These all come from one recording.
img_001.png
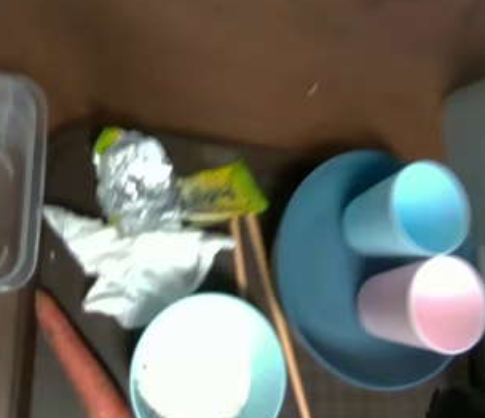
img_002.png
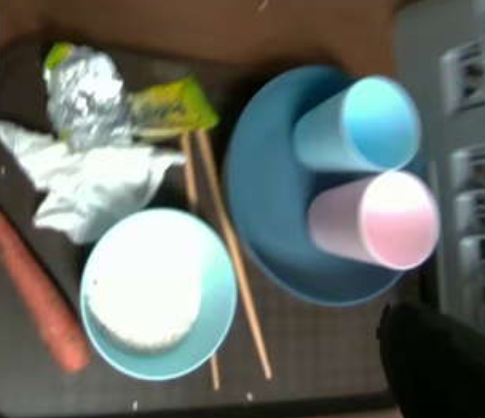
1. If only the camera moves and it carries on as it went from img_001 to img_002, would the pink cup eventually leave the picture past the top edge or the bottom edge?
The top edge
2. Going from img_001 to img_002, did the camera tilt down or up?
Down
